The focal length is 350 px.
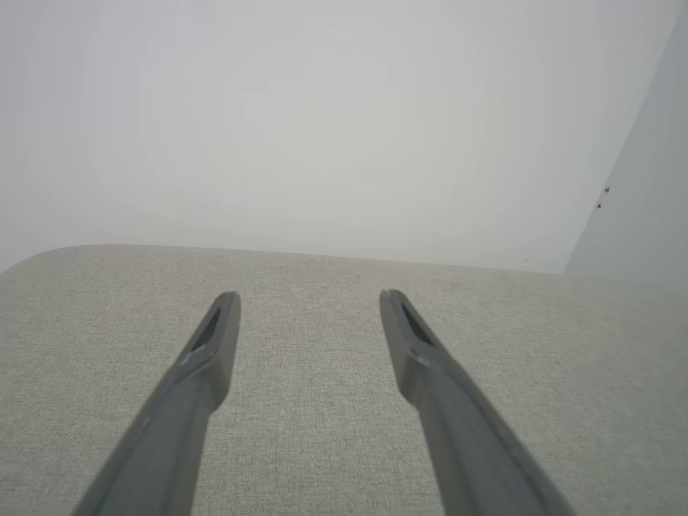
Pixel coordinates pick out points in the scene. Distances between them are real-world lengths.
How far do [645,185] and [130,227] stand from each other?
1.020 meters

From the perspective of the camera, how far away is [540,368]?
13.66 inches

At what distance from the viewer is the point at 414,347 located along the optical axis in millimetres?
80

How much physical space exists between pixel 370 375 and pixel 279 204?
42.1cm

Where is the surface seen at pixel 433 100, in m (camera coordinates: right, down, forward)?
(0.155, -0.276, 0.617)

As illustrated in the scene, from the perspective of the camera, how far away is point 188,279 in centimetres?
40.6

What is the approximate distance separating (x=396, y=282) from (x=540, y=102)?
18.67 inches

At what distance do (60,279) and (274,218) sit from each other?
355mm

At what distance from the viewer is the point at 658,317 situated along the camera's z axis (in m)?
0.500

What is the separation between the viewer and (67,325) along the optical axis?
31.1 centimetres

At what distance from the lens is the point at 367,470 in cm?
23.4

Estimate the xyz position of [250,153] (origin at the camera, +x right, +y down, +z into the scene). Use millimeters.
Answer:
(-163, -182, 593)

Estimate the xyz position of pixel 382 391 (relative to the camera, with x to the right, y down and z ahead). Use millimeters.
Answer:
(30, 107, 290)

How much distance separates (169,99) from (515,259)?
76.6 cm

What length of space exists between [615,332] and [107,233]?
2.549 ft

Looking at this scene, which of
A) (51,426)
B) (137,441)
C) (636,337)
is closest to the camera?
(137,441)

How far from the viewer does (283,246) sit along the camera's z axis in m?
0.684

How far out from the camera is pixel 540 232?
2.628 ft

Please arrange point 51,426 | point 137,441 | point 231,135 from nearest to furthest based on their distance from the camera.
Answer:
point 137,441 → point 51,426 → point 231,135

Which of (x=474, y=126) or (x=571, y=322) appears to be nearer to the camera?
(x=571, y=322)

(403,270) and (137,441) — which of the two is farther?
(403,270)

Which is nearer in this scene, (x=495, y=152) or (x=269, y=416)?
(x=269, y=416)

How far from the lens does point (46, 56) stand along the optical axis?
0.456 m
